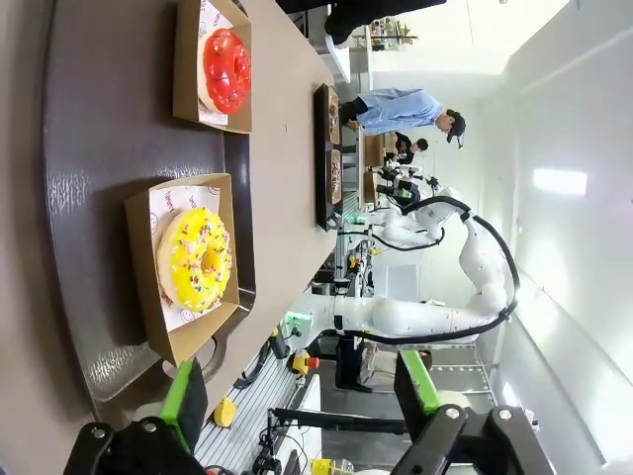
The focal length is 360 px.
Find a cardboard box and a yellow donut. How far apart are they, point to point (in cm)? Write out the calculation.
Cardboard box: at (176, 345), depth ≈ 27.8 cm
Yellow donut: at (194, 262), depth ≈ 28.7 cm
Gap in the image plane ≈ 7.1 cm
Depth gap = 28.7 − 27.8 = 0.9 cm
Straight-line distance = √(gap in the image plane² + depth gap²) = √(7.1² + 0.9²) = 7.2 cm
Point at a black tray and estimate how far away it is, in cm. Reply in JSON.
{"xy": [115, 142], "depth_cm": 23.4}
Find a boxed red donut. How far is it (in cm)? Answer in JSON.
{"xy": [212, 59], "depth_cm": 30.3}
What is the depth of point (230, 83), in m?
0.331
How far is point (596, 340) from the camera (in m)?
2.003
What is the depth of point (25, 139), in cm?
15.5
